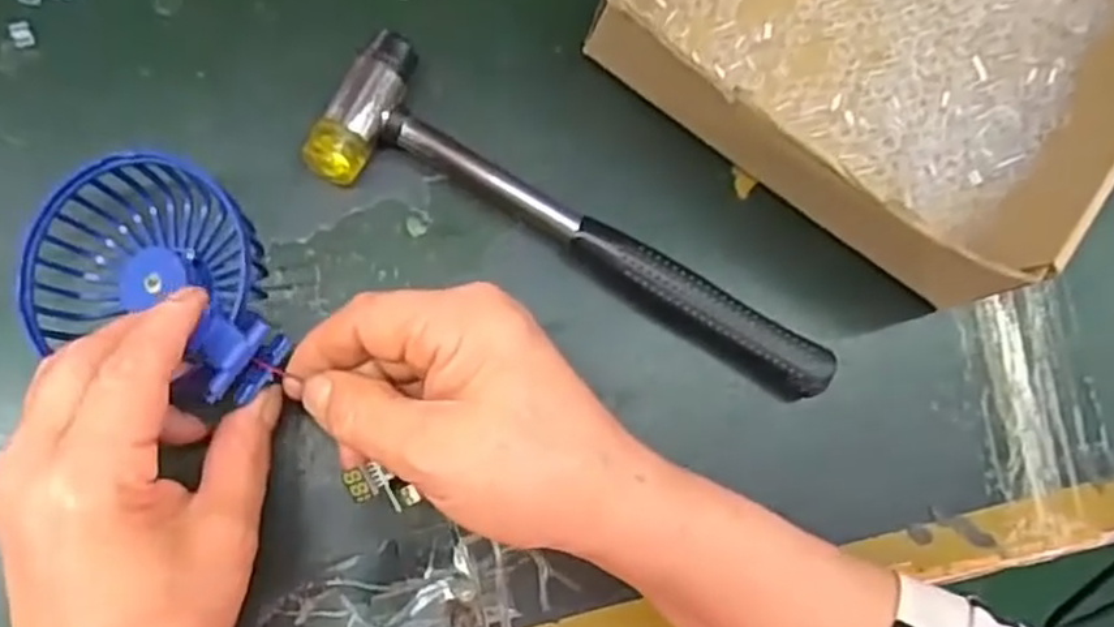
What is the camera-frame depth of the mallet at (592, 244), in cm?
37.0
